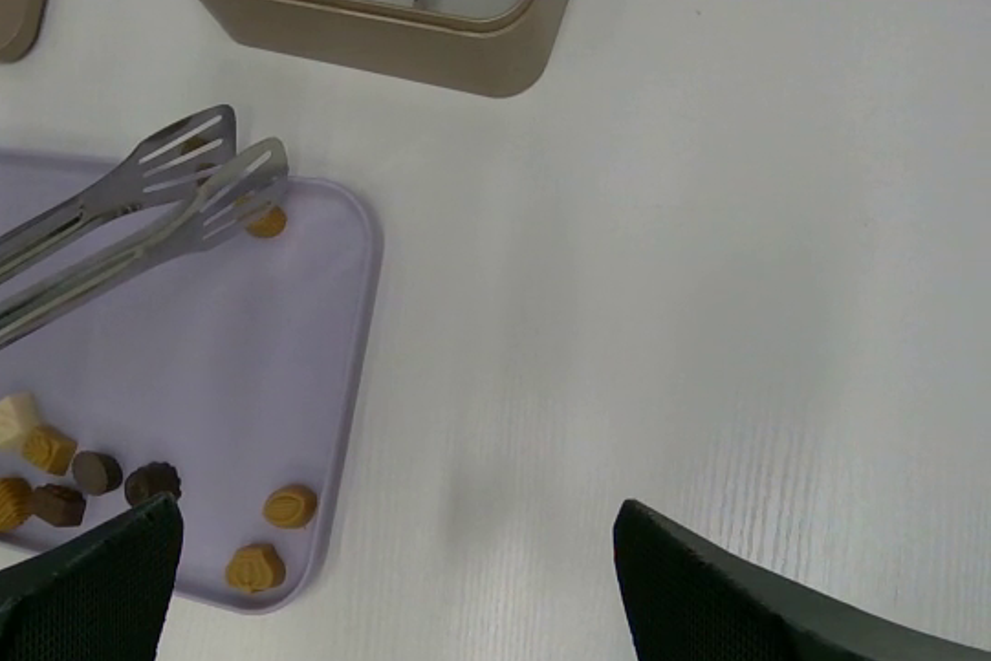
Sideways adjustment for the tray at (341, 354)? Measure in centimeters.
3.1 to the left
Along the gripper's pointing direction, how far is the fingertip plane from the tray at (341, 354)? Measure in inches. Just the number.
6.9
